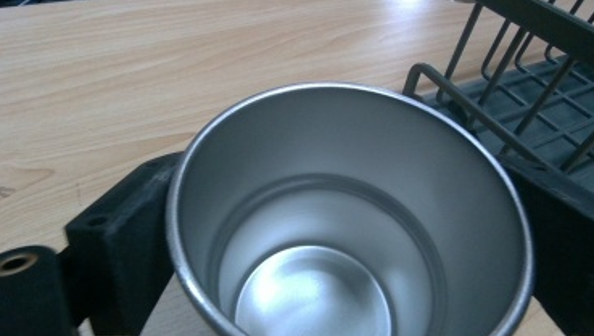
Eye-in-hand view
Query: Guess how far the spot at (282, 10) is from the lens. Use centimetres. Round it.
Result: About 31 cm
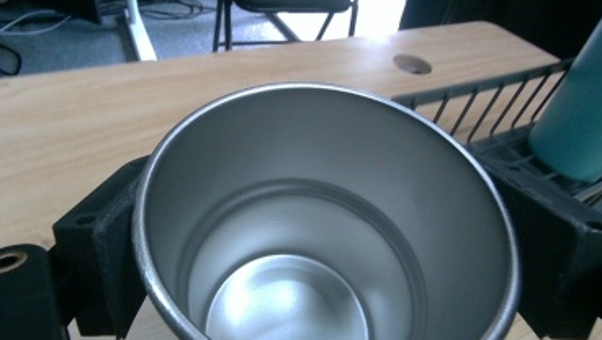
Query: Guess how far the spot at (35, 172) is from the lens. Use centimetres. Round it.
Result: About 25 cm
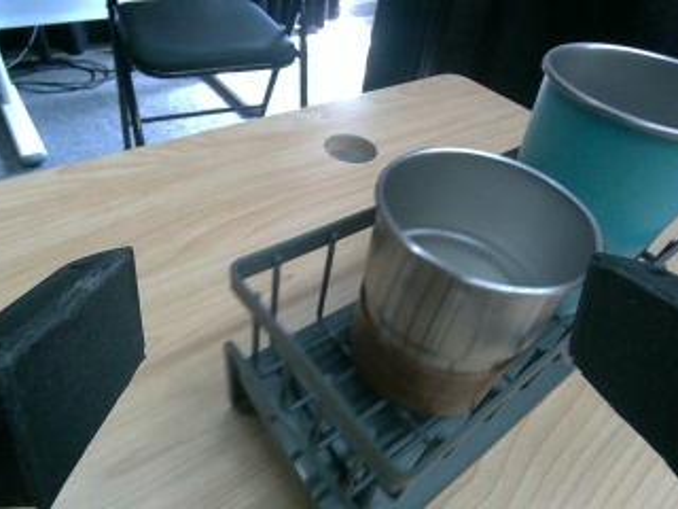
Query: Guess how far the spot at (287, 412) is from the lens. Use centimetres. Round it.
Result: About 19 cm
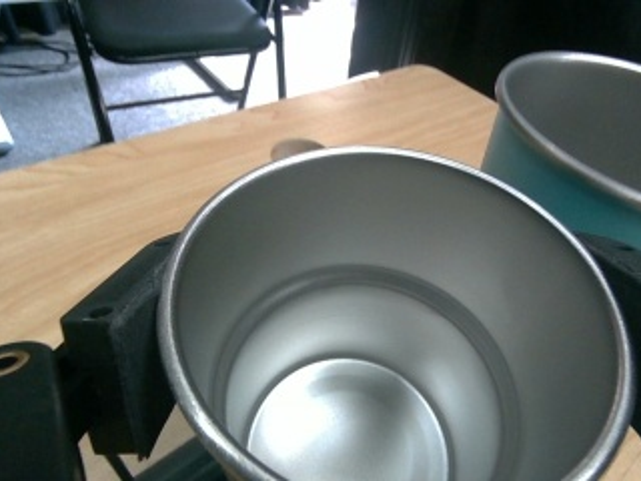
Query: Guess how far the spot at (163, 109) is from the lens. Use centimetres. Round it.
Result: About 145 cm
